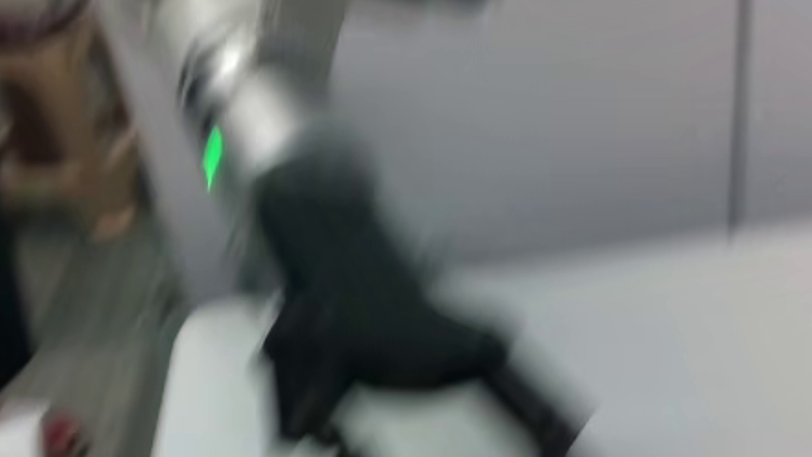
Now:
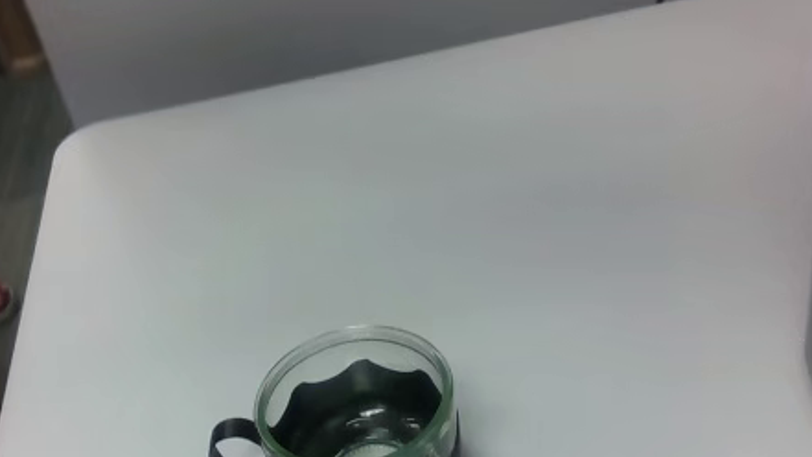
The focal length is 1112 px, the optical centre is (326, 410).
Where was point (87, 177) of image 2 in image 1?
[208, 353]
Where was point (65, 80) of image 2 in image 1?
[189, 262]
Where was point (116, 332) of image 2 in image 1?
out of view
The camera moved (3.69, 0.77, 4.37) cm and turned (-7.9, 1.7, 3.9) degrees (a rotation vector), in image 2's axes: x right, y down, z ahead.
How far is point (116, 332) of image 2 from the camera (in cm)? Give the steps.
Same point in image 1: out of view, so can't triangulate
Estimated depth: about 54.1 cm
